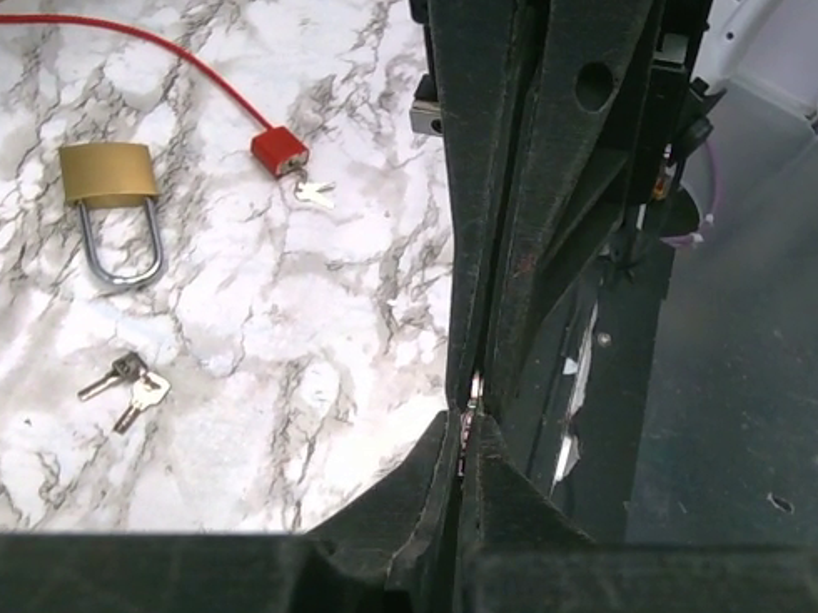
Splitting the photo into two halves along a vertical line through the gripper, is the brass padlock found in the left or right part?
Left.
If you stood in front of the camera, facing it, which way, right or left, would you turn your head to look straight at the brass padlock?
Right.
